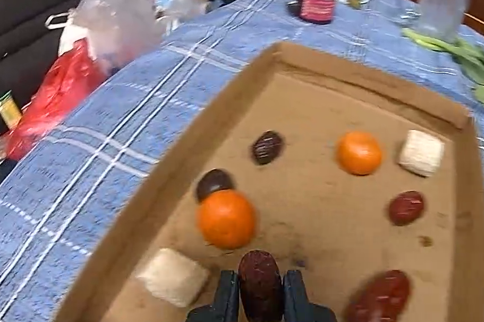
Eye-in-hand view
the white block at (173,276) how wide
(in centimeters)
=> 3.1
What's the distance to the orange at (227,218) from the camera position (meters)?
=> 0.174
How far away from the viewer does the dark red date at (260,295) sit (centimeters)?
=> 11.2
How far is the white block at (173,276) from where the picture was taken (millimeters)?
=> 154
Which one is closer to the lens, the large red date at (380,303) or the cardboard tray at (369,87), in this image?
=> large red date
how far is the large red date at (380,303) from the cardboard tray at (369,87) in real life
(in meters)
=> 0.211
